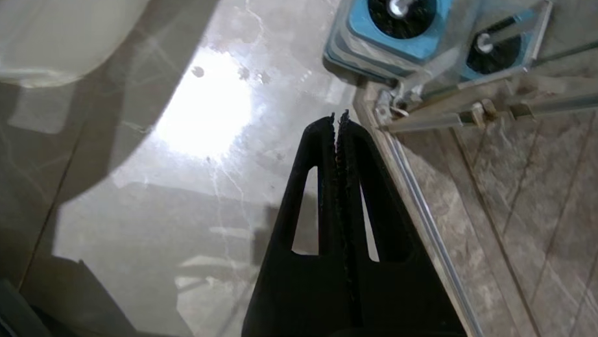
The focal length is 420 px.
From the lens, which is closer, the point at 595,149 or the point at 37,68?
the point at 37,68

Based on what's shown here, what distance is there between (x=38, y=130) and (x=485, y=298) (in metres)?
0.660

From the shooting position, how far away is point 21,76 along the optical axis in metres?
0.499

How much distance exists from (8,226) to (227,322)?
1.066 ft

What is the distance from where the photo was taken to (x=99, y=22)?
51.4 centimetres

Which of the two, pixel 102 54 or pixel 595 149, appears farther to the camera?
pixel 595 149

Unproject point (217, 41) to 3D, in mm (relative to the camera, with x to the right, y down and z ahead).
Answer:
(-115, -179, 580)

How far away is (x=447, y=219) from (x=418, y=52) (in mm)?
259

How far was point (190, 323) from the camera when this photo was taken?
1.928 ft

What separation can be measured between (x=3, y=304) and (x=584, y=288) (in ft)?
2.449

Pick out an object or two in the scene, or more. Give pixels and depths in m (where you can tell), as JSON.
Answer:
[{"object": "glass partition", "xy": [589, 41]}, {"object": "toilet brush", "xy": [402, 2], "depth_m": 0.432}]

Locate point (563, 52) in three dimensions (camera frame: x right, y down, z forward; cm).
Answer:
(16.7, -7.3, 26.2)

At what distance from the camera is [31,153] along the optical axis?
1.824 feet

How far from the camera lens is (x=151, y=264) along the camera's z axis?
58.1 cm

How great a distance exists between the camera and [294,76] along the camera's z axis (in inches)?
23.56

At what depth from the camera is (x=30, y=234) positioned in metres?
0.559

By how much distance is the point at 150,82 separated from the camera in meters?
0.569
